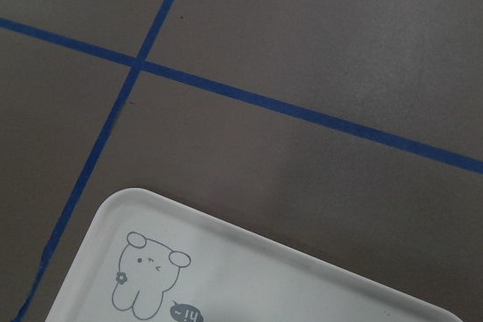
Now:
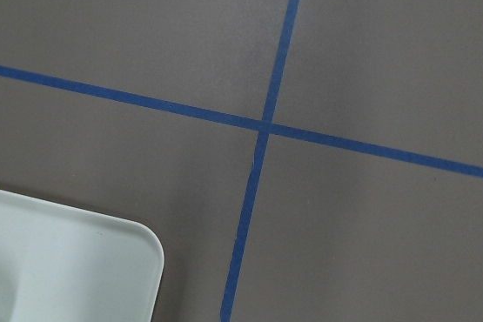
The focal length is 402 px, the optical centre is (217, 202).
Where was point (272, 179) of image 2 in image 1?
out of view
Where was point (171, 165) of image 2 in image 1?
[480, 240]
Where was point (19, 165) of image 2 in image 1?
[288, 214]
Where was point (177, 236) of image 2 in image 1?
out of view
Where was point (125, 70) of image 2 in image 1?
[425, 118]
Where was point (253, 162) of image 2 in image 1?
out of view
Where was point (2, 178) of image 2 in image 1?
[267, 227]
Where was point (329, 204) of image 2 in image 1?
out of view
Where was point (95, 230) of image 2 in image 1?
[380, 307]
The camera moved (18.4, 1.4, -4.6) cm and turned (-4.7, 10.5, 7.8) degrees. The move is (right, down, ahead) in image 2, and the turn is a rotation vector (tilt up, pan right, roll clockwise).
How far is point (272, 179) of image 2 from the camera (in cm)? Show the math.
Same point in image 1: out of view, so can't triangulate
Depth ≈ 37.7 cm
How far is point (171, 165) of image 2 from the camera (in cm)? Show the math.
Same point in image 1: (480, 240)
Lens distortion: small
With the camera's turn undone = (480, 240) rotated by (4.7, -10.5, -7.8) degrees = (385, 177)
Parallax in x = 385 − 171 = 214 px
Pixels from centre = 385 − 217 = 168 px
Depth = (focal length × move right − pixels from centre × move ahead) ÷ parallax = (402 × 18.4 − 168 × (-4.6)) ÷ 214 = (7396.8 − (-772.8)) ÷ 214 = 8169.6 ÷ 214 = 38.2 cm
